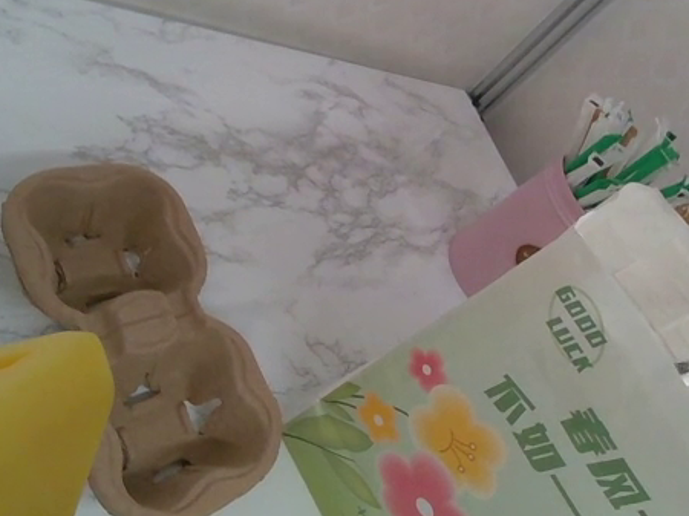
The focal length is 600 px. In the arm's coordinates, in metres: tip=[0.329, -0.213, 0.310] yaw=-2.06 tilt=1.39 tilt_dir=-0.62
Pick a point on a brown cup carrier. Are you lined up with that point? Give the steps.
Brown cup carrier: at (103, 239)
Spot straight below the gripper: below the image
Error right in the image ≈ -0.038 m
Error up in the image ≈ 0.208 m
Image right, in the arm's axes = (cos(yaw), sin(yaw)) = (cos(-2.06), sin(-2.06)) = (-0.470, -0.883)
Image up, in the arm's axes = (-sin(yaw), cos(yaw)) = (0.883, -0.470)
Move = error right × image right + error up × image up = -0.038 × (-0.470, -0.883) + 0.208 × (0.883, -0.470) = (0.202, -0.064) m
New position = tip + move = (0.329, -0.213) + (0.202, -0.064) = (0.531, -0.277) m
Distance to move = √(0.202² + (-0.064)²) = 0.212 m
Lined up (within 0.02 m)? 0.212 ≥ 0.02, so no
